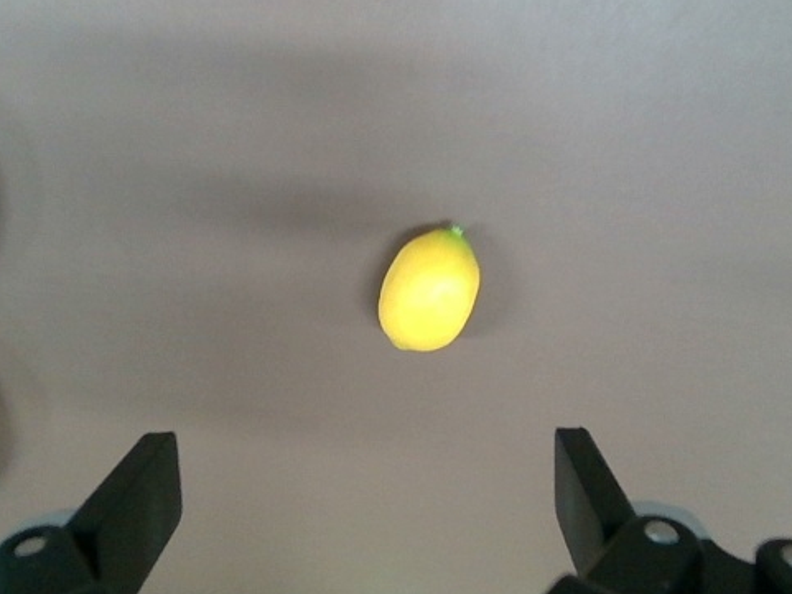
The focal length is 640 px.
The distance from the fingertips to the lemon seen at (430, 290) is 0.23 m.
